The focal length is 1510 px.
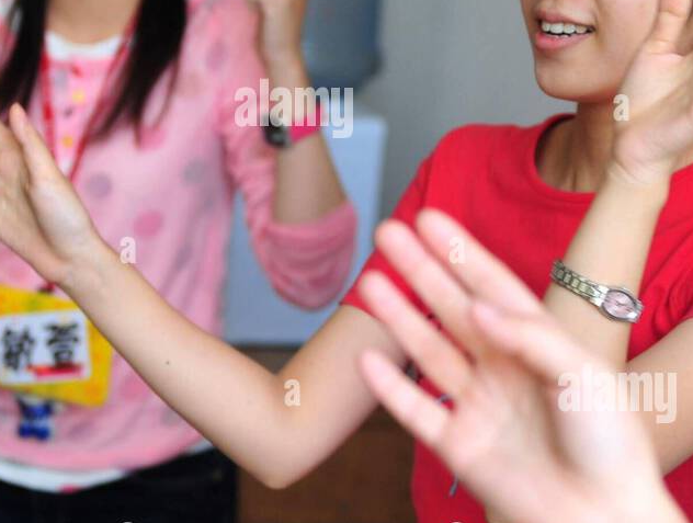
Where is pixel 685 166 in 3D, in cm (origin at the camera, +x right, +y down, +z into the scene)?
(26, -7, 117)

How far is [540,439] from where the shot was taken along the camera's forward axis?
801mm

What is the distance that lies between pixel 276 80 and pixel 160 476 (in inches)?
18.3

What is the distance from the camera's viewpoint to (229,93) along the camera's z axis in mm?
1725

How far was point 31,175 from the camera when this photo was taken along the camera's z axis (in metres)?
1.16

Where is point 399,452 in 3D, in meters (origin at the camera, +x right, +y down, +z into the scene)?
(0.08, 0.30, 2.38)

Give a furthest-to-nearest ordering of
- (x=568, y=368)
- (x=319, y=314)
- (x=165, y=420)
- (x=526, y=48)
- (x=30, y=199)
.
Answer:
(x=319, y=314), (x=526, y=48), (x=165, y=420), (x=30, y=199), (x=568, y=368)

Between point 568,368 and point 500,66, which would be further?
point 500,66

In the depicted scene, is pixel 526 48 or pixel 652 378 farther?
pixel 526 48

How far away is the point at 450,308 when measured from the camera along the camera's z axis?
2.69 ft

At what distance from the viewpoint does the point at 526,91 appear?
2.22 m

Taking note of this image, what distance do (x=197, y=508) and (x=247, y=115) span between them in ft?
1.47

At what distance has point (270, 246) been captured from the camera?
1.73 metres

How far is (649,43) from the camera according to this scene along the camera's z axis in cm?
101

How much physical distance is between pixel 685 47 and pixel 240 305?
5.18 feet

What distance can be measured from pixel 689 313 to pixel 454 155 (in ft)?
0.95

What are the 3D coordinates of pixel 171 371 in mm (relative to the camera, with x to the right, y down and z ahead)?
(-135, 84, 1163)

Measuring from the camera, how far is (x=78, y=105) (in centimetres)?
170

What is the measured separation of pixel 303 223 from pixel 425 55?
1.12m

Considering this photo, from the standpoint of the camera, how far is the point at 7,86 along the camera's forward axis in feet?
5.59

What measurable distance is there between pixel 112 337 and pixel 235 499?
672 millimetres

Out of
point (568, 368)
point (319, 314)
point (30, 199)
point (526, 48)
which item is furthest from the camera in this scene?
point (319, 314)

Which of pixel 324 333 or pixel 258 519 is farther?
pixel 258 519
